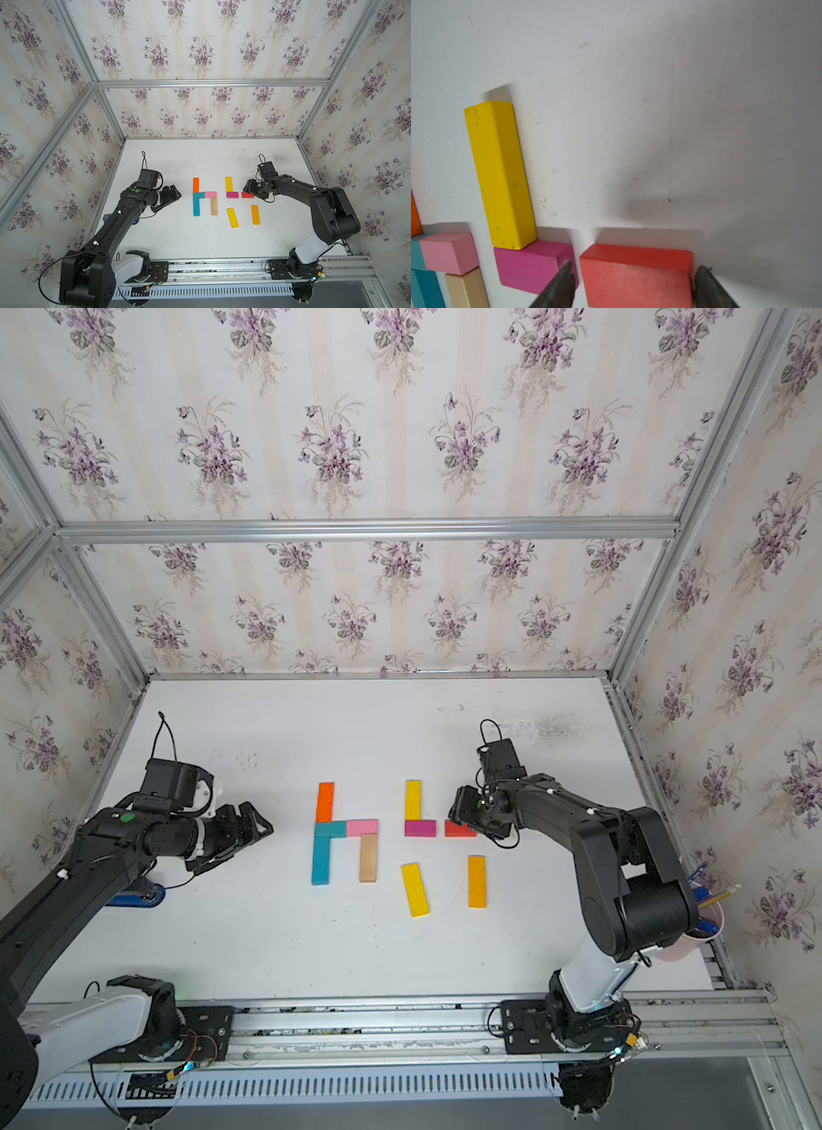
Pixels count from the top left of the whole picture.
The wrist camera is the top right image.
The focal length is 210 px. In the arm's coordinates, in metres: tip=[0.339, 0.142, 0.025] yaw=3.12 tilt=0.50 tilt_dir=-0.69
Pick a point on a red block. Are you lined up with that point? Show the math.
Red block: at (638, 282)
Where the gripper would land: (641, 274)
Error right in the picture ≈ -0.002 m
Error up in the picture ≈ -0.004 m
Picture right, in the arm's axes = (cos(yaw), sin(yaw)) = (cos(3.12), sin(3.12)) = (-1.000, 0.022)
Picture up, in the arm's axes = (-sin(yaw), cos(yaw)) = (-0.022, -1.000)
Move = error right · picture right + error up · picture up = -0.002 · (-1.000, 0.022) + (-0.004) · (-0.022, -1.000) = (0.002, 0.004) m
New position = tip + move = (0.339, 0.142) + (0.002, 0.004) = (0.341, 0.146) m
Length of the move = √(0.002² + 0.004²) = 0.004 m
Lined up (within 0.02 m)? 0.004 < 0.02, so yes
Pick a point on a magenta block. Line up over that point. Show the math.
Magenta block: at (528, 270)
Where the gripper would land: (641, 274)
Error right in the picture ≈ -0.080 m
Error up in the picture ≈ -0.024 m
Picture right, in the arm's axes = (cos(yaw), sin(yaw)) = (cos(3.12), sin(3.12)) = (-1.000, 0.022)
Picture up, in the arm's axes = (-sin(yaw), cos(yaw)) = (-0.022, -1.000)
Move = error right · picture right + error up · picture up = -0.080 · (-1.000, 0.022) + (-0.024) · (-0.022, -1.000) = (0.081, 0.022) m
New position = tip + move = (0.339, 0.142) + (0.081, 0.022) = (0.420, 0.164) m
Length of the move = √(0.081² + 0.022²) = 0.084 m
Lined up before moving (within 0.02 m)? 0.084 ≥ 0.02, so no
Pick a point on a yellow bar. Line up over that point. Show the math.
Yellow bar: at (500, 175)
Where the gripper would land: (641, 274)
Error right in the picture ≈ -0.096 m
Error up in the picture ≈ 0.035 m
Picture right, in the arm's axes = (cos(yaw), sin(yaw)) = (cos(3.12), sin(3.12)) = (-1.000, 0.022)
Picture up, in the arm's axes = (-sin(yaw), cos(yaw)) = (-0.022, -1.000)
Move = error right · picture right + error up · picture up = -0.096 · (-1.000, 0.022) + 0.035 · (-0.022, -1.000) = (0.095, -0.037) m
New position = tip + move = (0.339, 0.142) + (0.095, -0.037) = (0.434, 0.105) m
Length of the move = √(0.095² + (-0.037)²) = 0.102 m
Lined up before moving (within 0.02 m)? 0.102 ≥ 0.02, so no
